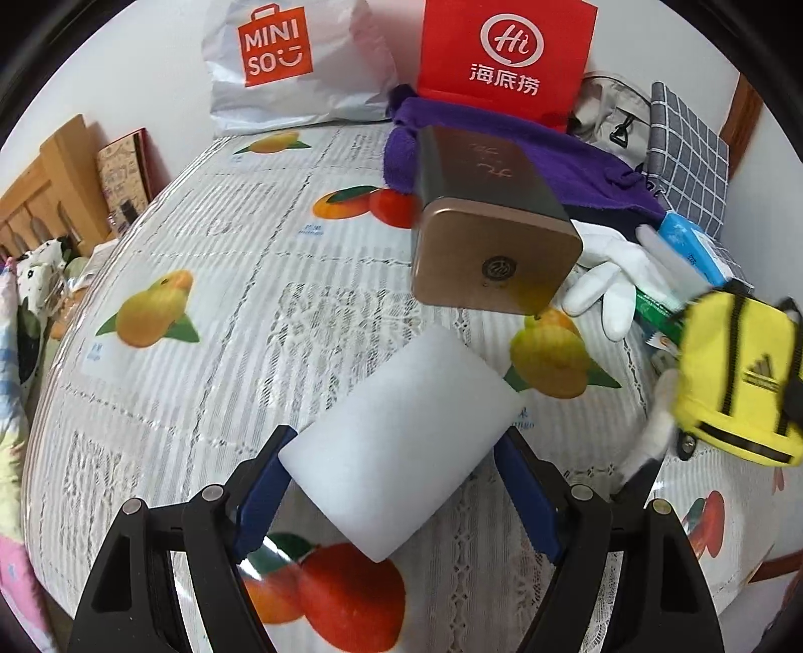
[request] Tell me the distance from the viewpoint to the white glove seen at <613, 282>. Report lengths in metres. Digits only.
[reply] 0.172
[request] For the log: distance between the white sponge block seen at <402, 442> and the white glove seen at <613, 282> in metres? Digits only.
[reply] 0.185
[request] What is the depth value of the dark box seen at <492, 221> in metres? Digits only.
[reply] 0.120
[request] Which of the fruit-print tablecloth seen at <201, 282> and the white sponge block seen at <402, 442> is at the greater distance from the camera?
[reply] fruit-print tablecloth
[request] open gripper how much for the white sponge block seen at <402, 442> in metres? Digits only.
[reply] 0.047
